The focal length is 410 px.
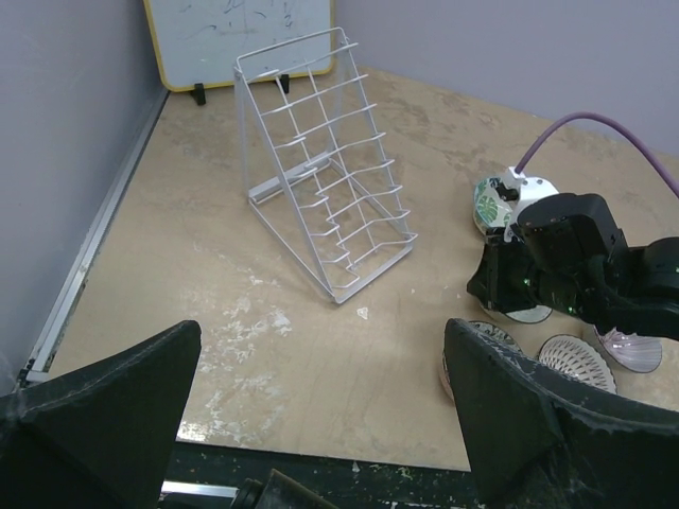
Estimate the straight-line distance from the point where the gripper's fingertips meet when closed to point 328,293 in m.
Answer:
0.403

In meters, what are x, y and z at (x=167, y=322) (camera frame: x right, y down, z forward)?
(-0.207, 0.076, 0.480)

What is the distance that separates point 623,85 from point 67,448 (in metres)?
1.030

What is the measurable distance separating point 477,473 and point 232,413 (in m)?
0.392

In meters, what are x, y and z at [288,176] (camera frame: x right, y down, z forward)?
(-0.085, -0.123, 0.622)

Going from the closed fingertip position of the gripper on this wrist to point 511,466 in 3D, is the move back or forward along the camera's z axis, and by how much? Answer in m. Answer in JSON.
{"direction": "back", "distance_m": 0.058}

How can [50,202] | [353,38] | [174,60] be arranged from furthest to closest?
[353,38]
[174,60]
[50,202]

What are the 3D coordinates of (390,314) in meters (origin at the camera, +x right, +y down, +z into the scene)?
(0.063, 0.076, 0.561)

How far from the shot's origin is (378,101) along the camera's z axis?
2.535ft

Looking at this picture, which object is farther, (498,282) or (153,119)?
(153,119)

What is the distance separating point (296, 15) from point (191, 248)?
423 mm

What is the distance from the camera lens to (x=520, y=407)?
8.5cm

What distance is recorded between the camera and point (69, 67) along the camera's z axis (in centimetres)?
44.4

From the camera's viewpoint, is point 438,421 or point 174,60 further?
point 174,60

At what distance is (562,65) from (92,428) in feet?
3.094

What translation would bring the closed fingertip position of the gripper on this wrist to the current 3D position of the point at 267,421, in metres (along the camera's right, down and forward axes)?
(-0.077, 0.157, 0.310)

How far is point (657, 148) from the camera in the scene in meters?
0.945

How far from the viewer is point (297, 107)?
0.705 meters

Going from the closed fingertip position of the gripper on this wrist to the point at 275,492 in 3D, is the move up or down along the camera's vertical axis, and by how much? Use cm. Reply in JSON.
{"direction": "down", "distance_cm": 15.2}

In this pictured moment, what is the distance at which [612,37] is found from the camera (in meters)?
0.736

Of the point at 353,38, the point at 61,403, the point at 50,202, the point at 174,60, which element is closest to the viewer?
the point at 61,403

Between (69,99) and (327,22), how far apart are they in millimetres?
434

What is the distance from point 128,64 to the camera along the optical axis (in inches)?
22.58

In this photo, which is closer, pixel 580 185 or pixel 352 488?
pixel 352 488

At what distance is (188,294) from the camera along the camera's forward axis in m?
0.502

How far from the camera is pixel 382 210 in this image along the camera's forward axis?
2.080 ft

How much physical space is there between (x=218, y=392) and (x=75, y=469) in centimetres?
40.4
